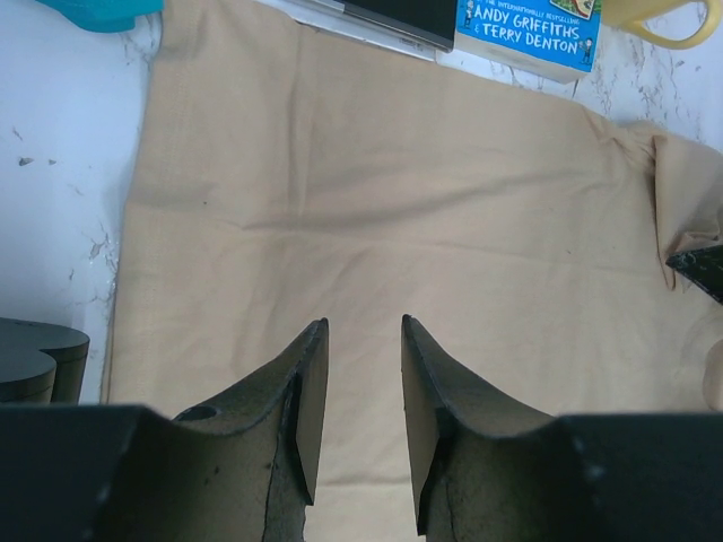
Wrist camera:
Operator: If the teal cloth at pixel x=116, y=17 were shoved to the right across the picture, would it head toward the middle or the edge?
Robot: the middle
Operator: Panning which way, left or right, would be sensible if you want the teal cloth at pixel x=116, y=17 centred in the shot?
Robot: left
